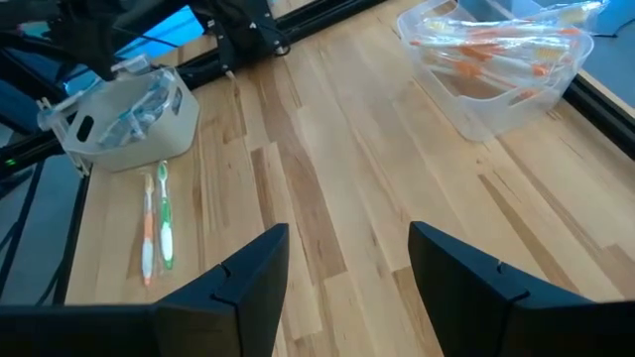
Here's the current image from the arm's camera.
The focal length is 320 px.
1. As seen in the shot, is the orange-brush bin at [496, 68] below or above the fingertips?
above
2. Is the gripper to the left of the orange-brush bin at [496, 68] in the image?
yes
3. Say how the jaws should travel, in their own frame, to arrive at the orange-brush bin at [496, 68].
7.2 inches right, 1.8 inches up and 11.2 inches forward
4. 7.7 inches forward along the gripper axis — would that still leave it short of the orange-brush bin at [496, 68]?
yes
